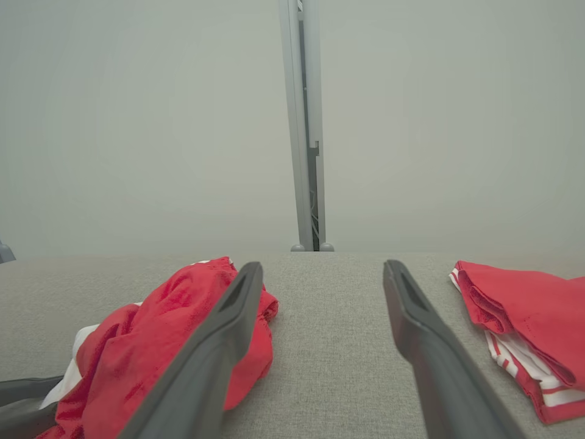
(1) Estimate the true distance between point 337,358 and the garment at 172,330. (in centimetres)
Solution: approx. 13.8 cm
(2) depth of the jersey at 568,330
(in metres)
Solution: approx. 0.218 m
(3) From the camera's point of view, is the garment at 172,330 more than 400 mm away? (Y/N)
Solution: N
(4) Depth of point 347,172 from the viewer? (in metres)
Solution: approx. 0.720 m
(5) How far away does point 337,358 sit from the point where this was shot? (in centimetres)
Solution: approx. 25.0 cm
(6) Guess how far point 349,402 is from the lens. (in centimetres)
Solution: approx. 21.0 cm
